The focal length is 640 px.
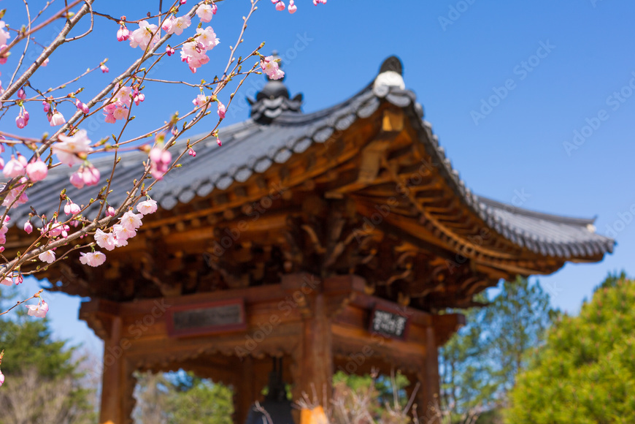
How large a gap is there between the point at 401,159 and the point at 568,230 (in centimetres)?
427

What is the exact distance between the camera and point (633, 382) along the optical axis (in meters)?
5.43

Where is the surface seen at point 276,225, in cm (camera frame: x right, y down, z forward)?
(-29, 9, 449)

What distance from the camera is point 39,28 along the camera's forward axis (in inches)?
45.4

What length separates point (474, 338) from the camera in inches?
705

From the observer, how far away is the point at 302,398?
4.45 meters

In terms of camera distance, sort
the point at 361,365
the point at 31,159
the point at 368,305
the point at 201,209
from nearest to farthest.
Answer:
the point at 31,159 < the point at 201,209 < the point at 368,305 < the point at 361,365

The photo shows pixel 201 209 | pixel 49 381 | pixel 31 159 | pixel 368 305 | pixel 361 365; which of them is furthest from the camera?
pixel 49 381

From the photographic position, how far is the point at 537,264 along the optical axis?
6080mm

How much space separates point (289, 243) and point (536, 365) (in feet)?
13.5

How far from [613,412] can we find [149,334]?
13.0ft

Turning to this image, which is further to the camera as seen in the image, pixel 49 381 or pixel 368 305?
pixel 49 381

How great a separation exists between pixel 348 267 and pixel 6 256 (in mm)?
2597

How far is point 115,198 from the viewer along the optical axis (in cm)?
455

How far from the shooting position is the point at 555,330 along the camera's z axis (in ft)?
21.8

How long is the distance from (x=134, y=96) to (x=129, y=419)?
4296 mm

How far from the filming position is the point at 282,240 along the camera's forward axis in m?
4.54

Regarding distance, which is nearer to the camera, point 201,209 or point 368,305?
point 201,209

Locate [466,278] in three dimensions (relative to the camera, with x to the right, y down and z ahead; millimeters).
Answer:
(1406, 632, 6084)

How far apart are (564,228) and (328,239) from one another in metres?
4.14

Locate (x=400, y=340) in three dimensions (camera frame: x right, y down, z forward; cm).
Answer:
(71, 109, 547)

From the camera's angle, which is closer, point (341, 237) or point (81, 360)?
point (341, 237)

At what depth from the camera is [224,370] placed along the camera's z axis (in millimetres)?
7103
